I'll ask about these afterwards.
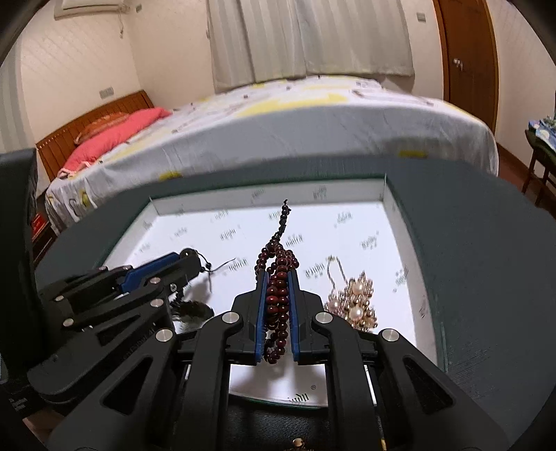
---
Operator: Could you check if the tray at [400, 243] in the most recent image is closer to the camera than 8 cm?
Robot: No.
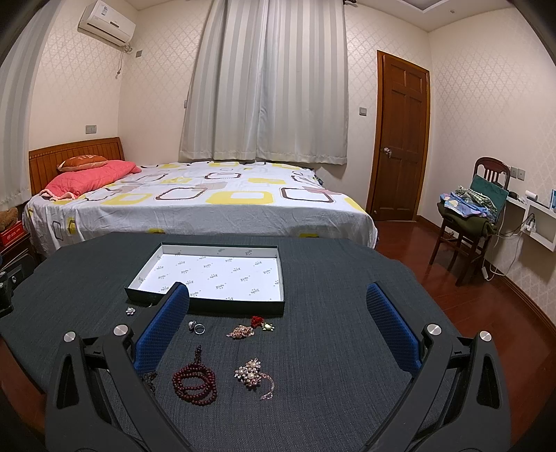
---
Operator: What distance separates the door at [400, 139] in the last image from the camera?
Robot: The door at [400, 139] in the last image sits about 200.1 cm away.
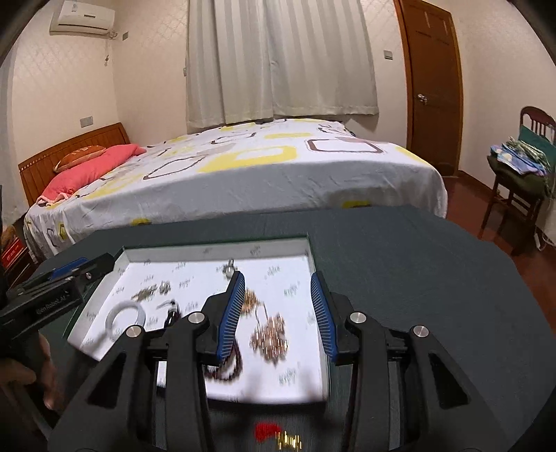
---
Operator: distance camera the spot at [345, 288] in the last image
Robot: The spot at [345, 288] in the last image sits about 24.8 cm away.
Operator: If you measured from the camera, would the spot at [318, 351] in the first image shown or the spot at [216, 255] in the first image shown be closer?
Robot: The closer one is the spot at [318, 351] in the first image shown.
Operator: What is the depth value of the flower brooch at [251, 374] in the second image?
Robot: 24.9 cm from the camera.
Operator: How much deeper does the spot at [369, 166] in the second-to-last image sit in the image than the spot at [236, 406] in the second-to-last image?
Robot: Close to 193.4 cm.
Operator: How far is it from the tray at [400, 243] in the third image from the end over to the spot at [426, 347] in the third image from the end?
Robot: Just about 9.8 cm.
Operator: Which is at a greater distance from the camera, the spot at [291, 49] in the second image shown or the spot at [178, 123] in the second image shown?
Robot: I think the spot at [178, 123] in the second image shown.
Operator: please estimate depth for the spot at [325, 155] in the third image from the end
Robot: About 40.0 cm.
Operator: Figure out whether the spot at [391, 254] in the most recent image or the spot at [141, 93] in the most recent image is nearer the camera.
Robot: The spot at [391, 254] in the most recent image is closer to the camera.
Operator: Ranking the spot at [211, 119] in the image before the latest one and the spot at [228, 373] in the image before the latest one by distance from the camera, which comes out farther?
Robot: The spot at [211, 119] in the image before the latest one is the farther one.
